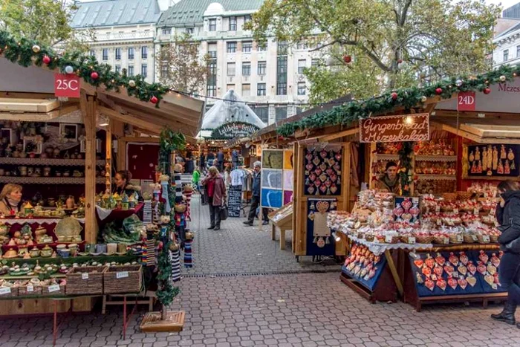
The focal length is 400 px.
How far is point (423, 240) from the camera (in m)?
5.070
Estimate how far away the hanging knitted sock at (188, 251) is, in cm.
519.9
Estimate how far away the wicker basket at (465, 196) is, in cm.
637.1
